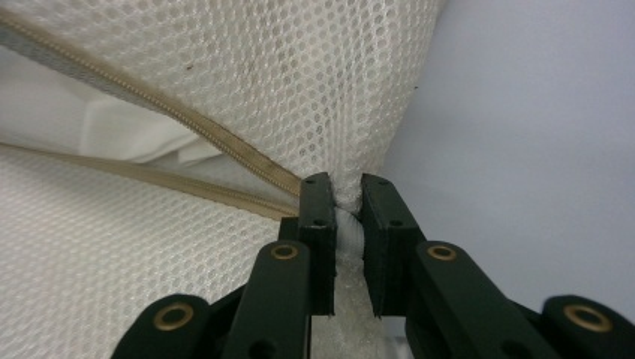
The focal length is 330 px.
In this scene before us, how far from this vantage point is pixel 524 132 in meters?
0.153

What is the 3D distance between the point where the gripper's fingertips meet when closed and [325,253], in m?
0.036

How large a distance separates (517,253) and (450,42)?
109mm

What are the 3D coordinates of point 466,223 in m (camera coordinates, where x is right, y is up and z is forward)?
(0.071, -0.021, 0.154)

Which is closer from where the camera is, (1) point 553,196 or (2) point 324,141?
(2) point 324,141

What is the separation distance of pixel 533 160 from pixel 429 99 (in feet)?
0.186

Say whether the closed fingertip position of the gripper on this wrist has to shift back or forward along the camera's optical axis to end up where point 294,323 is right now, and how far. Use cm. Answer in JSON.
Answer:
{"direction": "back", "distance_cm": 6.1}

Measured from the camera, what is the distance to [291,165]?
129 mm

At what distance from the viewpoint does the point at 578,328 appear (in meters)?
0.052

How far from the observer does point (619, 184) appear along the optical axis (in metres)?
0.140

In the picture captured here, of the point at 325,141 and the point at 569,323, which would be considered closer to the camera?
the point at 569,323

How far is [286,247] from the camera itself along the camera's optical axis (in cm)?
7.3

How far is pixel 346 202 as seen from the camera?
10.5 centimetres

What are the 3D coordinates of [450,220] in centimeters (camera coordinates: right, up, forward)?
(6.4, -2.0, 15.6)

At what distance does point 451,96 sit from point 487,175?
43mm

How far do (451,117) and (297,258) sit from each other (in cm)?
12.8

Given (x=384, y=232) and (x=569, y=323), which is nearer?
(x=569, y=323)

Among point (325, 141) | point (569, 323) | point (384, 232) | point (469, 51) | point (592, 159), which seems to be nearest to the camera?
point (569, 323)

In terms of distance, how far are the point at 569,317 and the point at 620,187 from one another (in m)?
0.125

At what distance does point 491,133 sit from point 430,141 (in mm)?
28

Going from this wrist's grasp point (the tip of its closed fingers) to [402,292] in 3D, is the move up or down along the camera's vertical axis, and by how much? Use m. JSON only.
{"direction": "down", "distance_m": 0.021}

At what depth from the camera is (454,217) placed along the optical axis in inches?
6.13

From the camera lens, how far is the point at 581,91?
0.147m

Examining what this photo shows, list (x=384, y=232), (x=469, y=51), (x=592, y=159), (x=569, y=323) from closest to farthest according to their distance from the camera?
1. (x=569, y=323)
2. (x=384, y=232)
3. (x=592, y=159)
4. (x=469, y=51)

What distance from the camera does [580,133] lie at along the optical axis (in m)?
0.147

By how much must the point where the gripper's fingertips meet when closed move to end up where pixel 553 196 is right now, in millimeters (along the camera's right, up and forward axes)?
(98, -1, 34)

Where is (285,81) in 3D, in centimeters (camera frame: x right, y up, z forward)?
(-1.2, 3.8, 12.6)
